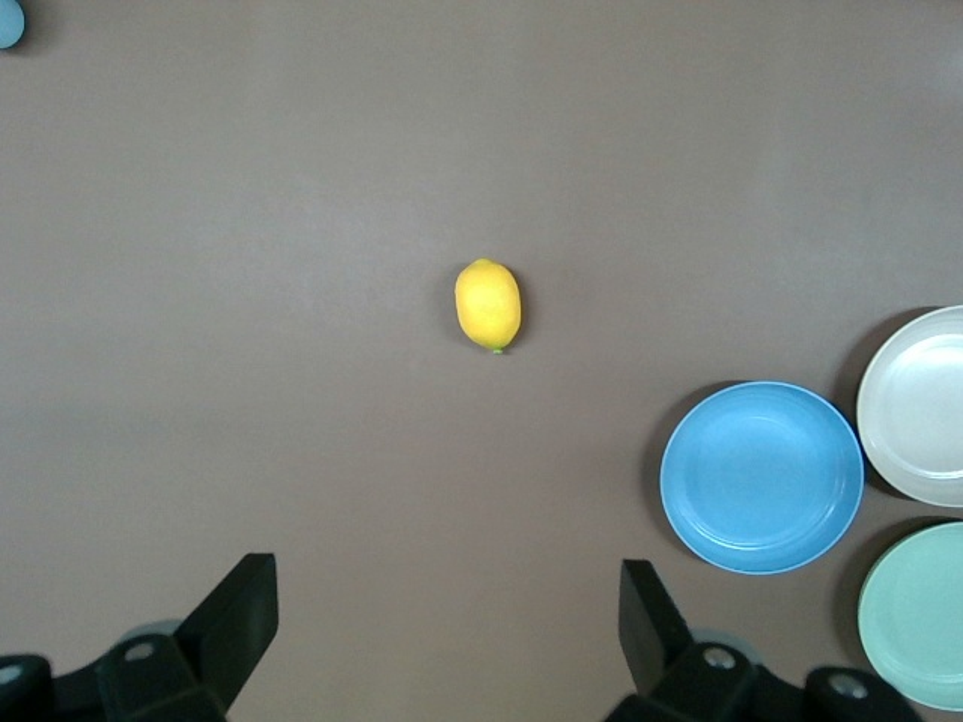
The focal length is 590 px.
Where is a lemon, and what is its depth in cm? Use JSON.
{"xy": [486, 289], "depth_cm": 55.2}
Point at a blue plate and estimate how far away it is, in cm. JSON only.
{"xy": [763, 459], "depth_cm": 57.9}
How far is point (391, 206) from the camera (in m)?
0.602
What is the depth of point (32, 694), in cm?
9.4
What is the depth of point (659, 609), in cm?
12.3
